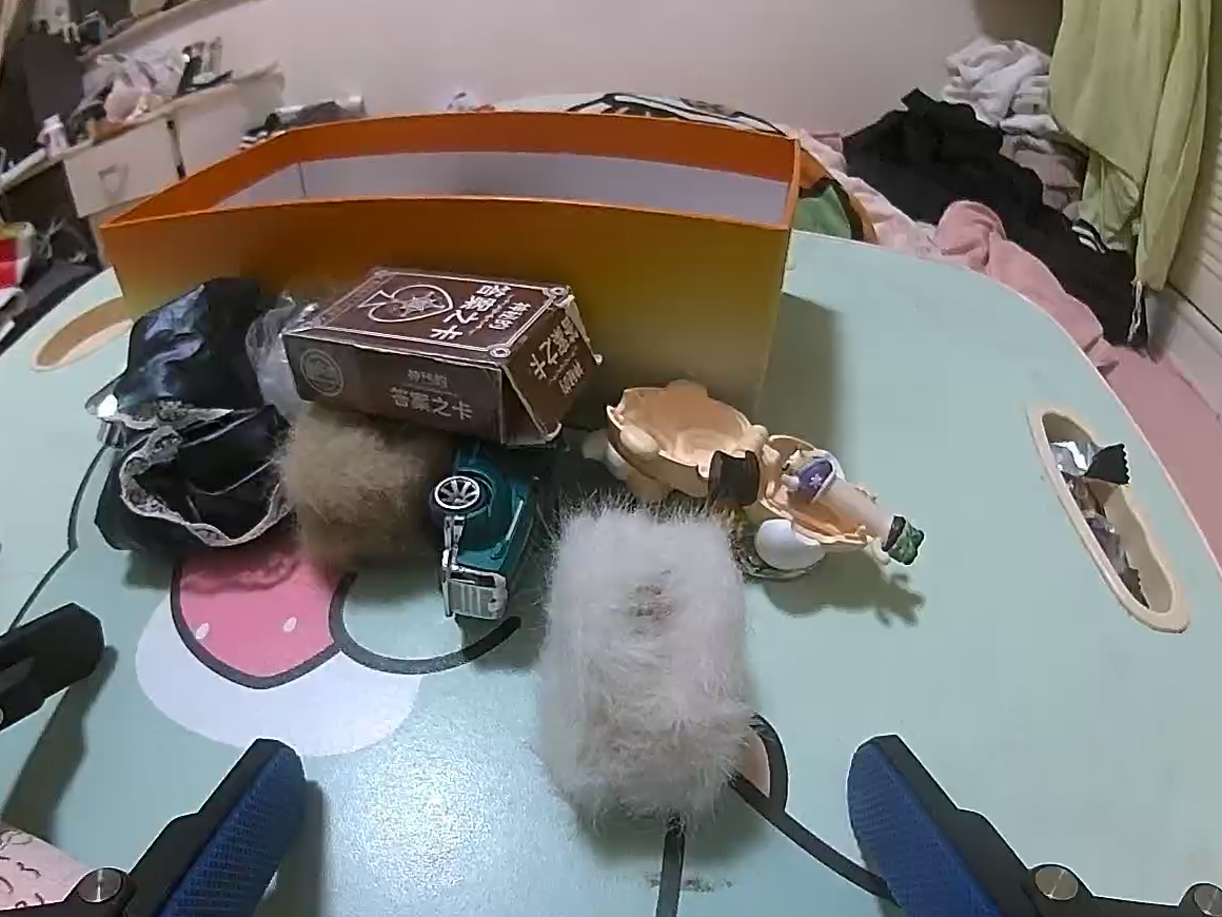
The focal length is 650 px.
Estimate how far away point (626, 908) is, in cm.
9.9
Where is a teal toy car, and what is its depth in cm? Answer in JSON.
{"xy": [485, 518], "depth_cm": 12.2}
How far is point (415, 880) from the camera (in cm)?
10.3
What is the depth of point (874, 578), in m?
0.148
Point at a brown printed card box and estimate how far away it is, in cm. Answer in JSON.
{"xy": [435, 349], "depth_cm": 12.4}
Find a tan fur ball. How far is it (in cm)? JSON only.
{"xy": [361, 491], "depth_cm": 13.1}
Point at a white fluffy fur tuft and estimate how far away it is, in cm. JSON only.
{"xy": [646, 665], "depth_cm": 8.9}
